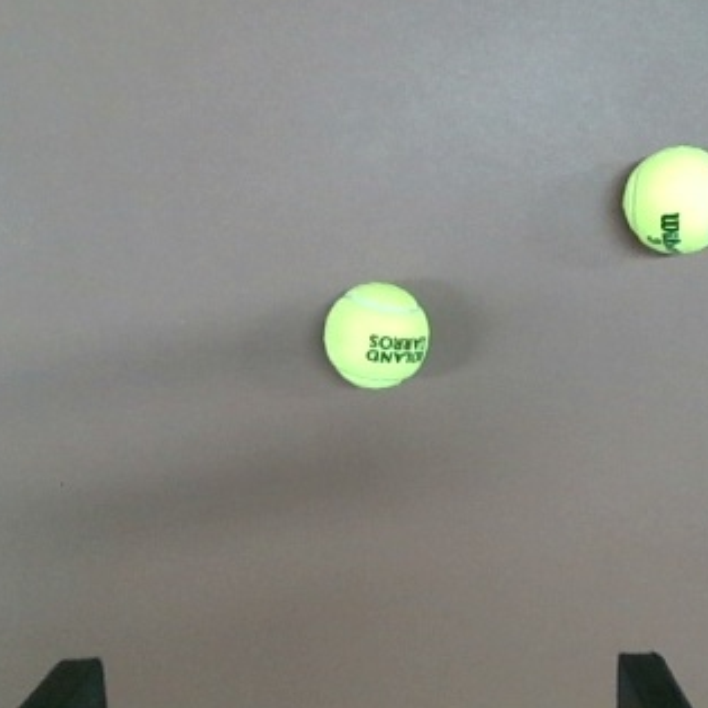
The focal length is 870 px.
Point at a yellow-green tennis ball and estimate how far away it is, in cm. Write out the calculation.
Pixel: (679, 196)
Opposite edges: (679, 146), (679, 252)
Span in pixels = 252 - 146 = 106 px
Real span ≈ 6.4 cm
Distance = focal length · real span / span in pixels = 870 · 6.4 / 106 = 52.5 cm
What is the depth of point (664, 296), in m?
0.59
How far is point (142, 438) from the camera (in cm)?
61.8
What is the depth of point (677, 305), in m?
0.60
